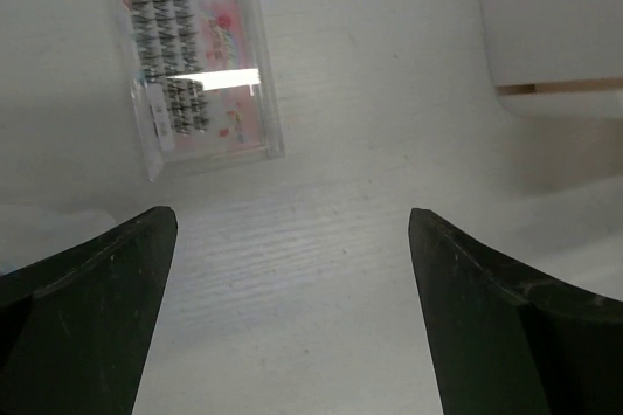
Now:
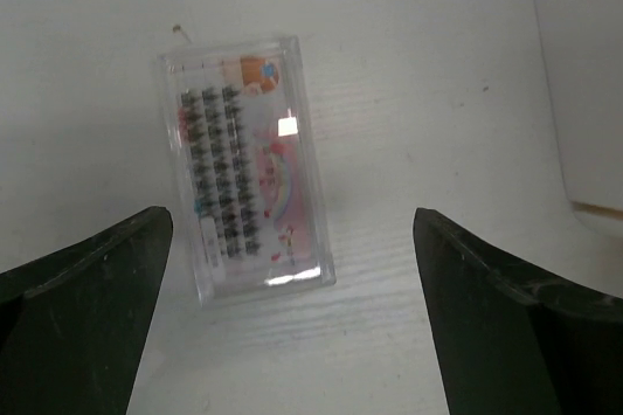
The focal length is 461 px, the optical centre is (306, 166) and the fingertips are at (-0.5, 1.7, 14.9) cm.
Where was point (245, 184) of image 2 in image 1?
[192, 57]
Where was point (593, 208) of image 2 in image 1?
[516, 89]
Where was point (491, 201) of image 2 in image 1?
[425, 84]
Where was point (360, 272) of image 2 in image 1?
[307, 148]
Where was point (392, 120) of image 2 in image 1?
[335, 1]
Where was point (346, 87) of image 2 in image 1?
out of view
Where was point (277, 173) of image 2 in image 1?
[224, 47]
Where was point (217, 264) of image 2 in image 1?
[166, 133]
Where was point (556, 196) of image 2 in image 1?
[482, 83]
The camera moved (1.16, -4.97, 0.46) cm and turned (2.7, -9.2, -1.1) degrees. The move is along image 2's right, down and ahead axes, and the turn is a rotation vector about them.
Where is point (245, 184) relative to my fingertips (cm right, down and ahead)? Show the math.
In image 1: (192, 57)
Lens distortion: small
With the camera's turn undone = (192, 57) rotated by (-2.7, 9.2, 1.1) degrees = (271, 81)
Shift in y = 81 - 184 = -103 px
Pixels from centre = 81 - 166 = -85 px
Depth = (focal length × move down - pixels from centre × move ahead) / shift = (461 × (-4.97) - (-85) × 0.46) / (-103) = (-2291.17 - (-39.1)) / (-103) = -2252.07 / (-103) = 21.9 cm
Right of the camera = (x - centre x) × depth / focal length = (245 - 306) × 21.9 / 461 = -2.9 cm
Down from the camera = (y - centre y) × depth / focal length = (184 - 166) × 21.9 / 461 = 0.9 cm
Offset = (right, down, depth) - fingertips = (-2.9, 0.9, 21.9) - (-0.5, 1.7, 14.9) = (-2.4, -0.8, 7.0) cm
Between the fingers? no
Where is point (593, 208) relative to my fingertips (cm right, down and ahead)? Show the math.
In image 1: (516, 89)
Lens distortion: small
With the camera's turn undone = (516, 89) rotated by (-2.7, 9.2, 1.1) degrees = (613, 110)
Shift in y = 110 - 208 = -98 px
Pixels from centre = 110 - 166 = -56 px
Depth = (focal length × move down - pixels from centre × move ahead) / shift = (461 × (-4.97) - (-56) × 0.46) / (-98) = (-2291.17 - (-25.76)) / (-98) = -2265.41 / (-98) = 23.1 cm
Right of the camera = (x - centre x) × depth / focal length = (593 - 306) × 23.1 / 461 = 14.4 cm
Down from the camera = (y - centre y) × depth / focal length = (208 - 166) × 23.1 / 461 = 2.1 cm
Offset = (right, down, depth) - fingertips = (14.4, 2.1, 23.1) - (-0.5, 1.7, 14.9) = (14.9, 0.4, 8.2) cm
Between the fingers? no
